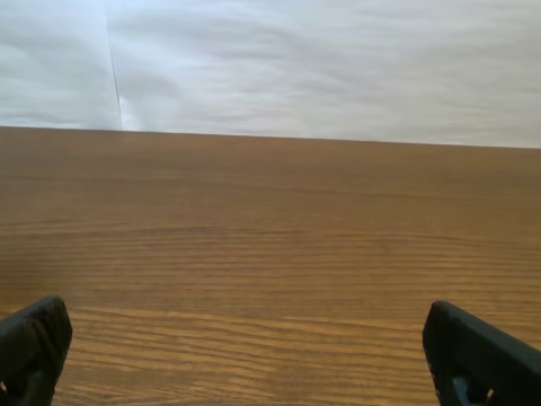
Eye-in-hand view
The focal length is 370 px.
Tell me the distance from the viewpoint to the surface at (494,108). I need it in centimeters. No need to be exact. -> ~61 cm
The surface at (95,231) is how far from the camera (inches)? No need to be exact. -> ~15 in
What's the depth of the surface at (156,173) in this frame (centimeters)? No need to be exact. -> ~50 cm
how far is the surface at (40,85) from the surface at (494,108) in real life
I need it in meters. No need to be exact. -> ~0.73 m
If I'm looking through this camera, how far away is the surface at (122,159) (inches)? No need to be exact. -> ~21 in
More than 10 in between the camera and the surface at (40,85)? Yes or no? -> Yes
